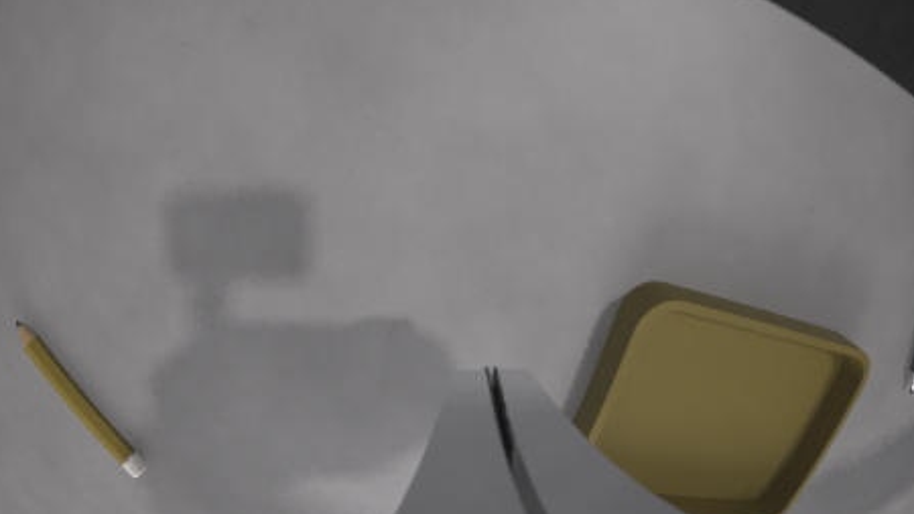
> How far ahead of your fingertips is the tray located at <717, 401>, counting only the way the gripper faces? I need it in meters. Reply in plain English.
Projected onto the approach axis, the distance from the fingertips to the tray located at <717, 401> comes to 0.061 meters.
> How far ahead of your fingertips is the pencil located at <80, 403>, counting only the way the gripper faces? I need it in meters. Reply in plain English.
Projected onto the approach axis, the distance from the fingertips to the pencil located at <80, 403> comes to 0.071 meters.
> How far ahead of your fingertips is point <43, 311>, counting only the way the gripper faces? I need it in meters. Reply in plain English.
Projected onto the approach axis, the distance from the fingertips to point <43, 311> comes to 0.080 meters.
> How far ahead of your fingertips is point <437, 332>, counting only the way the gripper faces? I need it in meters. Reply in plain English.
Projected onto the approach axis, the distance from the fingertips to point <437, 332> comes to 0.070 meters.
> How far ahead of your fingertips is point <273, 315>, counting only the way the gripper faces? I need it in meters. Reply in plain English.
Projected onto the approach axis, the distance from the fingertips to point <273, 315> comes to 0.074 meters.
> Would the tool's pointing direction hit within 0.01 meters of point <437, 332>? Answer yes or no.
No.
